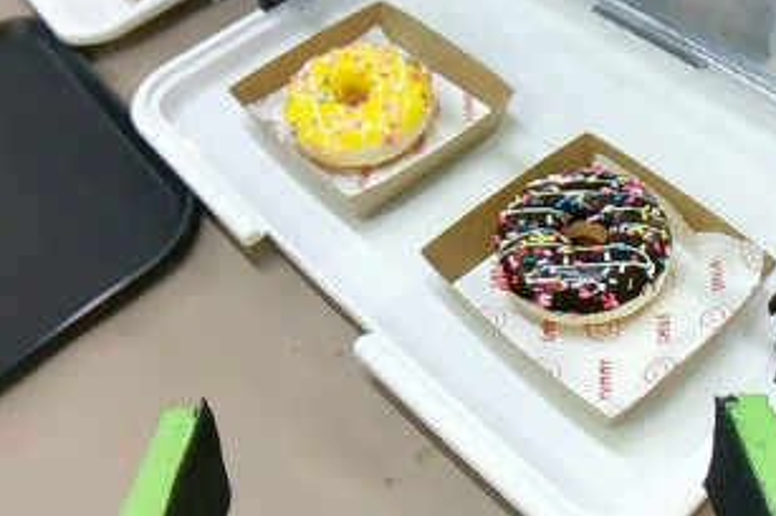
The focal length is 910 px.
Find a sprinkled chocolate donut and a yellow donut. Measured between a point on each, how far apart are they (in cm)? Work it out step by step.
Sprinkled chocolate donut: at (582, 241), depth ~ 46.9 cm
Yellow donut: at (357, 107), depth ~ 56.0 cm
Gap in the image plane ~ 15.1 cm
Depth gap = 56.0 - 46.9 = 9.1 cm
Distance = sqrt(gap in the image plane**2 + depth gap**2) = sqrt(15.1**2 + 9.1**2) = 17.6 cm
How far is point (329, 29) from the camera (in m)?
0.618
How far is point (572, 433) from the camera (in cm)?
43.1
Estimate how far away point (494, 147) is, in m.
0.574
